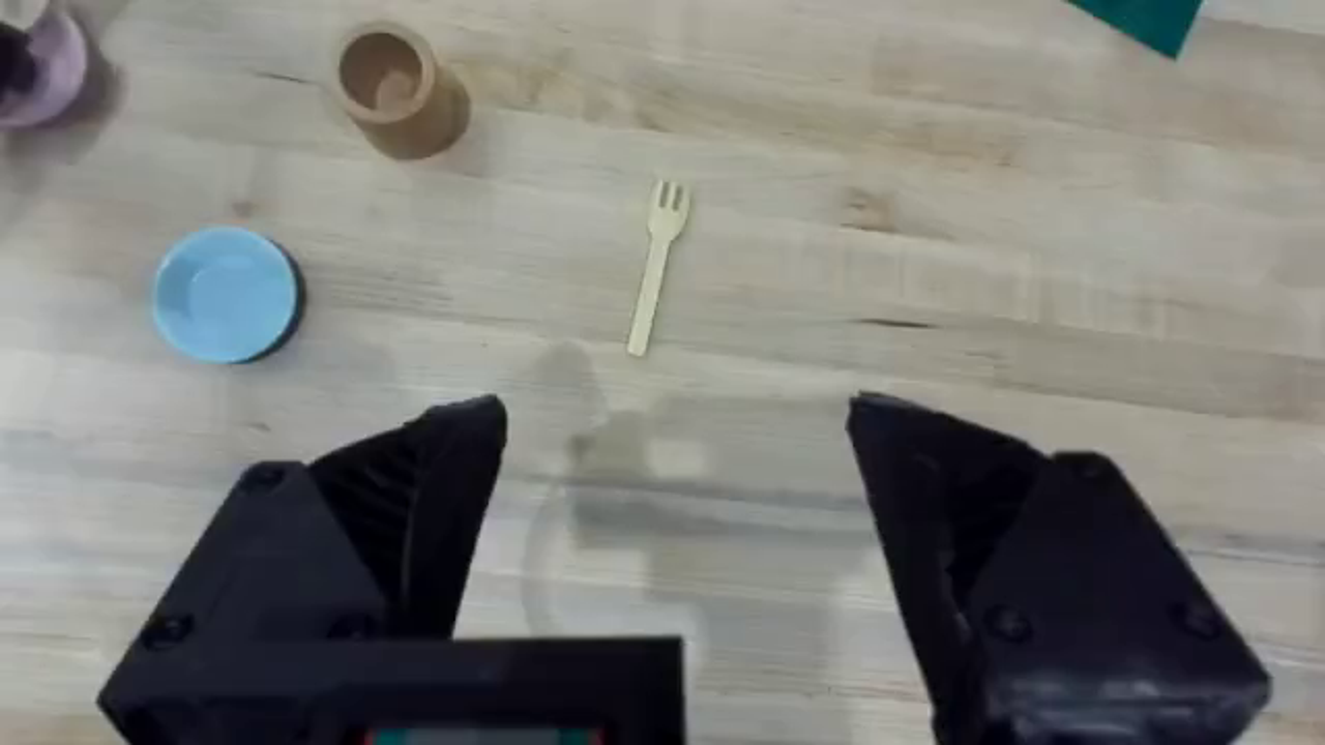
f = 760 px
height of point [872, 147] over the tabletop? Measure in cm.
Around 0.0 centimeters.
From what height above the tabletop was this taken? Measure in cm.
Around 46.4 centimeters.
